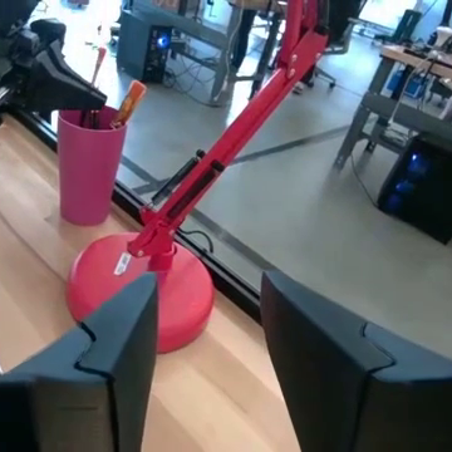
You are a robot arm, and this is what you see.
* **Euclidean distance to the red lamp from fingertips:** 28.0 cm
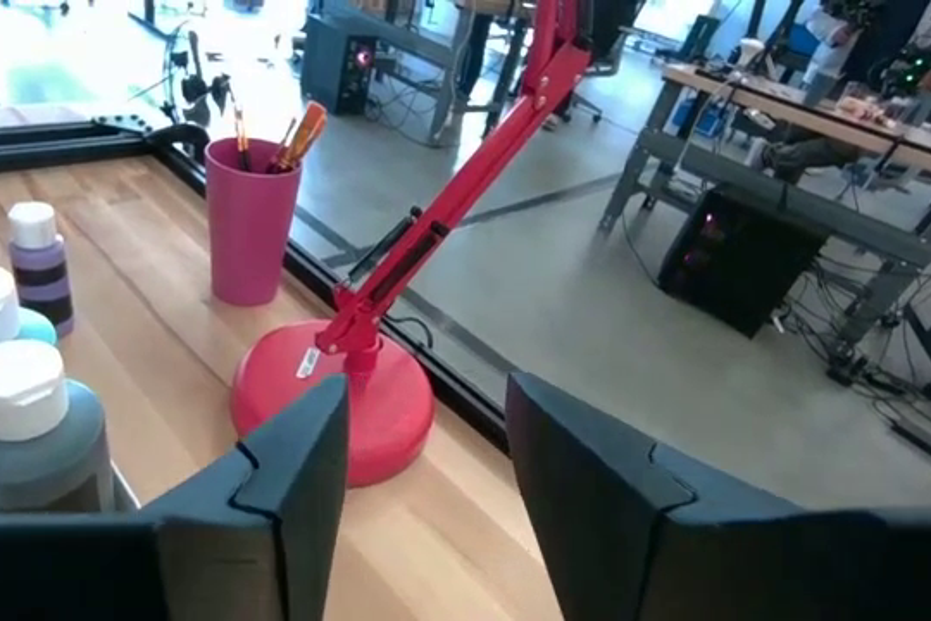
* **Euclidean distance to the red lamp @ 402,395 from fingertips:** 30.3 cm
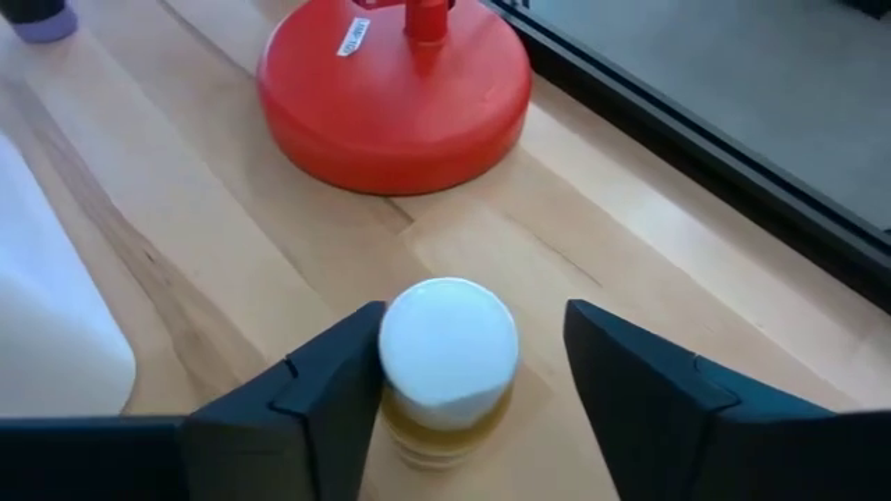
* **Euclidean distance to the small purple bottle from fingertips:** 32.2 cm
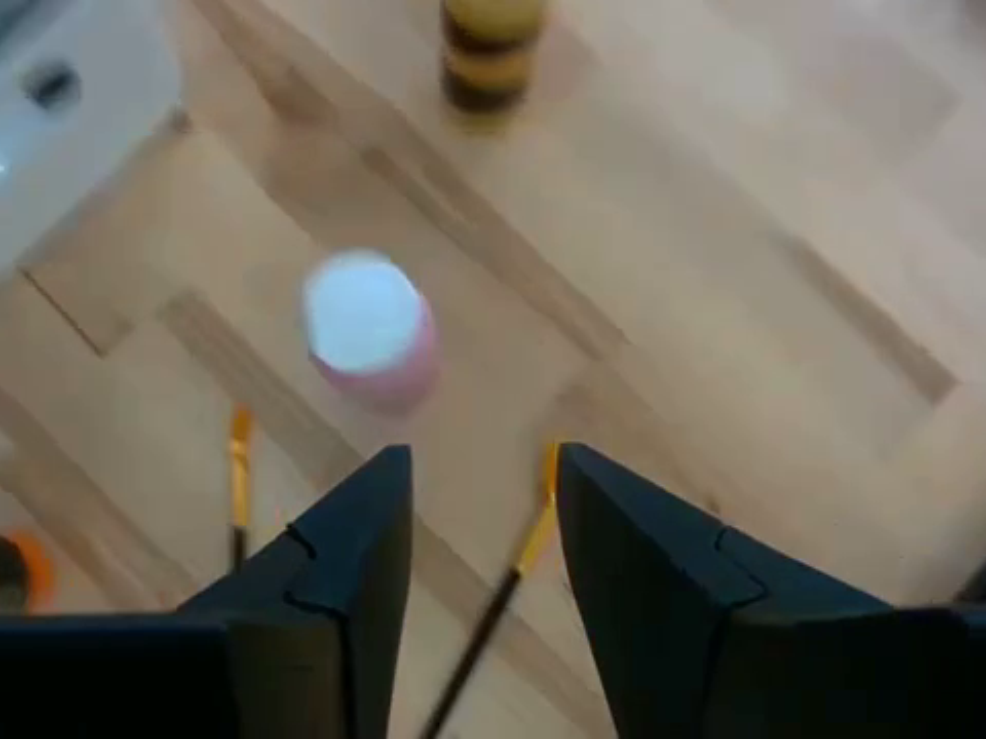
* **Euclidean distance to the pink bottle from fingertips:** 5.3 cm
